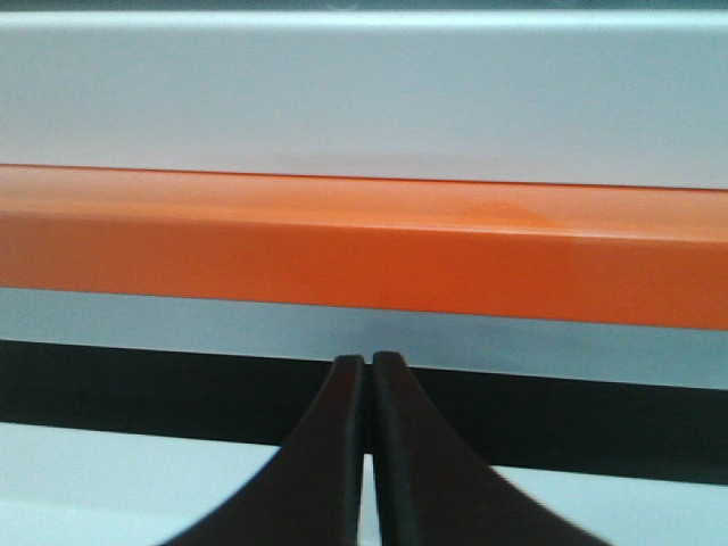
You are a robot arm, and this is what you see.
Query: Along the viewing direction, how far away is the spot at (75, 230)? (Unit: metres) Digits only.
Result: 0.130
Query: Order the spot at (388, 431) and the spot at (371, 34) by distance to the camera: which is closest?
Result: spot at (388, 431)
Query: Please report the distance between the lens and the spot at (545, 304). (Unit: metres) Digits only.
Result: 0.126
